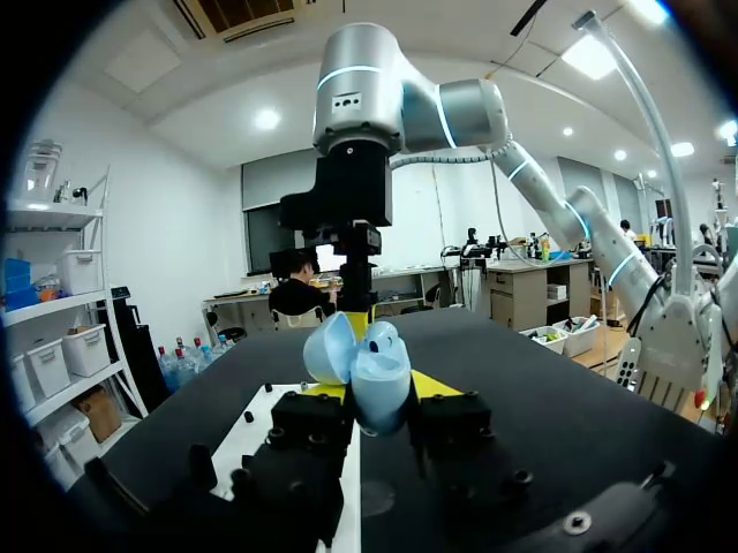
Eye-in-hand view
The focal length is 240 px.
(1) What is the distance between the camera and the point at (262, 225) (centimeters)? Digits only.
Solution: 299.0
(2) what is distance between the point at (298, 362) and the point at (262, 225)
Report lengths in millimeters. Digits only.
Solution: 3076
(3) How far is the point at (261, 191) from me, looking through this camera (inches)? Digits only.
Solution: 113.2
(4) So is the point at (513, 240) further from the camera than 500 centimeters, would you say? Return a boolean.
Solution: false
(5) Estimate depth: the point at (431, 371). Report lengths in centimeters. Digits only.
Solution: 35.6
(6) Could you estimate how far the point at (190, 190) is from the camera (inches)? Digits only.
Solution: 78.7
